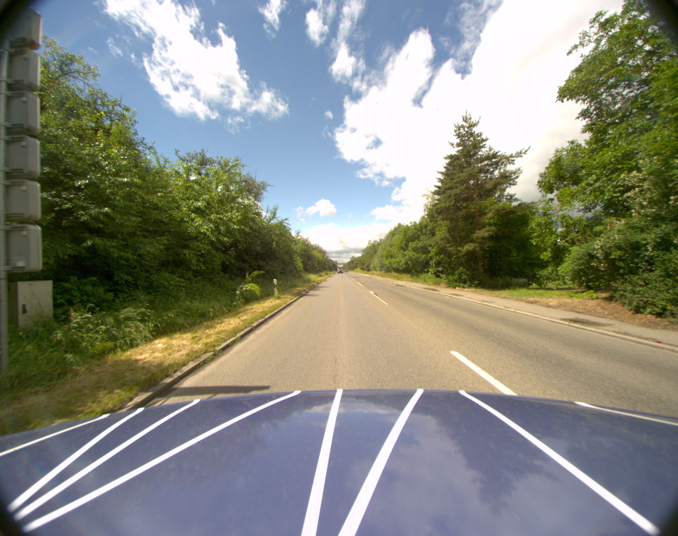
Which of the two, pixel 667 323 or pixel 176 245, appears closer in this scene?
pixel 667 323

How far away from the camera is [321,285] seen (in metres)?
24.1

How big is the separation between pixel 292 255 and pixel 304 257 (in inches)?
785

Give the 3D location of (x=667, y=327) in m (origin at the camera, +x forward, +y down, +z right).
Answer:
(5.98, 1.41, 8.23)

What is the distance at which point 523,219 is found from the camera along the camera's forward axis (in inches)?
710

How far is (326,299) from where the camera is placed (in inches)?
514

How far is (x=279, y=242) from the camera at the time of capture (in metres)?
20.6

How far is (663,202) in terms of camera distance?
605cm

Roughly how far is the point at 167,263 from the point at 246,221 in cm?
531

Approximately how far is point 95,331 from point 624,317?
1423 cm

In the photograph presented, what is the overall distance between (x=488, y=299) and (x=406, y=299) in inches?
164

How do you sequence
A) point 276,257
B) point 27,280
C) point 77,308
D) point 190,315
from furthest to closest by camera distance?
1. point 276,257
2. point 190,315
3. point 77,308
4. point 27,280

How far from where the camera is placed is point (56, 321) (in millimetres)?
5736

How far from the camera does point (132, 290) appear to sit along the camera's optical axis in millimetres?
8017

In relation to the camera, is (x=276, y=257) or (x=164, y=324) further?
(x=276, y=257)

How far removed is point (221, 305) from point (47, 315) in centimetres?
477

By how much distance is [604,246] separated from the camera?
301 inches

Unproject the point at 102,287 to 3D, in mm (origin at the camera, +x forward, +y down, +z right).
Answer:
(7149, 512, -7125)

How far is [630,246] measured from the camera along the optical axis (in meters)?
6.81

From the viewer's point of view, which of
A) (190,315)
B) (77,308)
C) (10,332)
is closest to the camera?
(10,332)

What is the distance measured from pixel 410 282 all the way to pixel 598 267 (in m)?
20.3

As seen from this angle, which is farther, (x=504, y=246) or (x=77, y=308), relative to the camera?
(x=504, y=246)

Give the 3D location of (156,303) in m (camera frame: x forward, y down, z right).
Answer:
(8.10, 1.10, -6.24)
